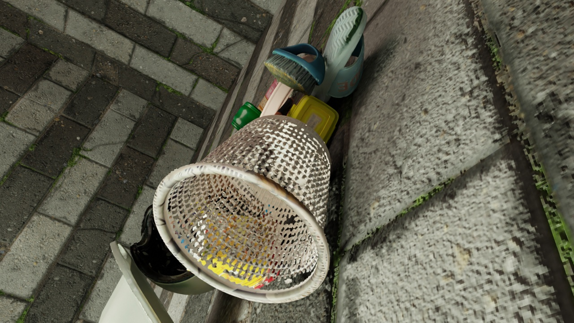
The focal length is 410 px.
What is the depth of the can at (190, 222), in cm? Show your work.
Opposite edges: (198, 190), (198, 259)
Physical size across the line of sight ≈ 12.3 cm
Size in the image = 259 − 190 = 69 px
Depth = focal length × physical size / size in the image = 410 × 12.3 / 69 = 73.1 cm
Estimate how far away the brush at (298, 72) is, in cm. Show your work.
Opposite edges: (264, 65), (325, 65)
Physical size across the line of sight ≈ 9.6 cm
Size in the image = 325 − 264 = 61 px
Depth = focal length × physical size / size in the image = 410 × 9.6 / 61 = 64.5 cm
